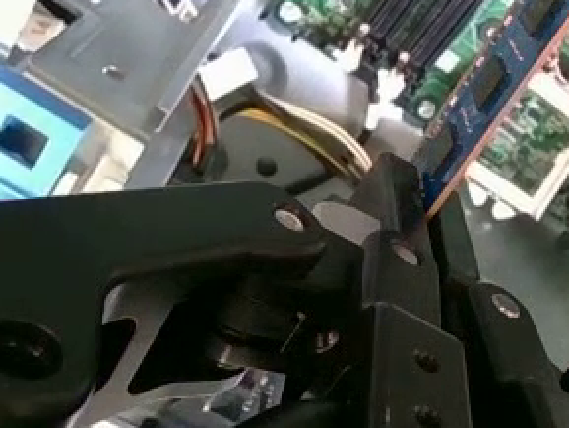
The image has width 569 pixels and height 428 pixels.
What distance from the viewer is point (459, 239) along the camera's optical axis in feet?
0.44

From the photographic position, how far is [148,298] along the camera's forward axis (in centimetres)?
9.2

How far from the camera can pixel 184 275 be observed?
0.09 metres

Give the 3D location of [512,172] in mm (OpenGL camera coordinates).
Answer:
(103, 19, -343)

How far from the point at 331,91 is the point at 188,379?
0.849 ft

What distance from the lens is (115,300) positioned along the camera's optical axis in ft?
0.29

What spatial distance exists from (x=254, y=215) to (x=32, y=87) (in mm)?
106

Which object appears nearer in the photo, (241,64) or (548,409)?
(548,409)

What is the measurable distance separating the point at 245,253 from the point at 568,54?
26.4cm

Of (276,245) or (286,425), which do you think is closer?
(286,425)

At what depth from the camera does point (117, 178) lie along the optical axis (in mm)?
207

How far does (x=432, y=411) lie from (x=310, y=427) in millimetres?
13

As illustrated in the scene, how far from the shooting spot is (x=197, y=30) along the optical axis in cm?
27.0

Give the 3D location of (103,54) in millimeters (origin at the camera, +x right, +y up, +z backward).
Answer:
(-50, 44, -224)

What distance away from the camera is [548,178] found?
33.3 centimetres

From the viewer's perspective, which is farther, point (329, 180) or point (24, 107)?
point (329, 180)

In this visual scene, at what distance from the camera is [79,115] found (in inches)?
7.67

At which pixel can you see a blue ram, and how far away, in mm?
(506, 62), 132 mm
